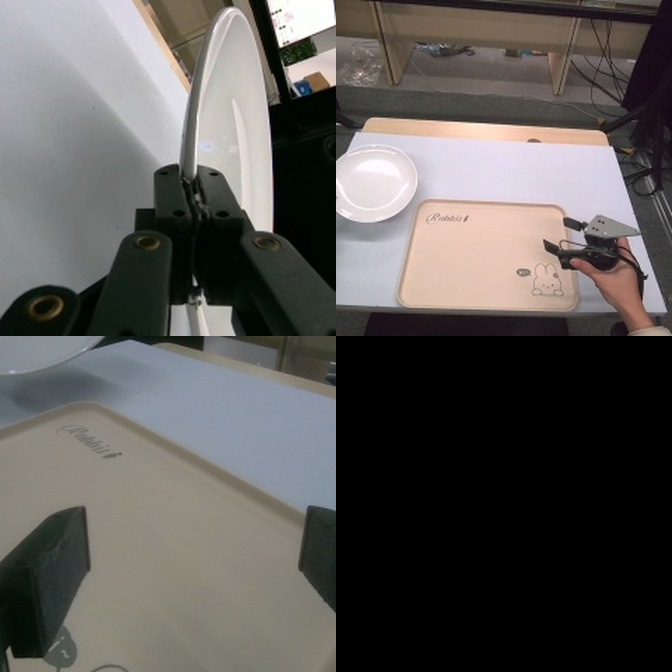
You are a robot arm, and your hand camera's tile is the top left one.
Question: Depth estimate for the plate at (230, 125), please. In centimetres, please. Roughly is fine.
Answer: About 24 centimetres from the camera.

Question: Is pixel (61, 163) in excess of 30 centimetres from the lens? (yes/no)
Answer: No

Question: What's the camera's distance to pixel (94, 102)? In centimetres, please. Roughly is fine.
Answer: It's about 21 centimetres away.

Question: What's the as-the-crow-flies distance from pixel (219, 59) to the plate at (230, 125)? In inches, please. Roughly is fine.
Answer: About 2 inches.

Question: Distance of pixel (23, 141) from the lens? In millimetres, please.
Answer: Roughly 148 millimetres from the viewpoint.

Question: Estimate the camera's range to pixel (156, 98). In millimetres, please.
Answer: That's 324 millimetres.

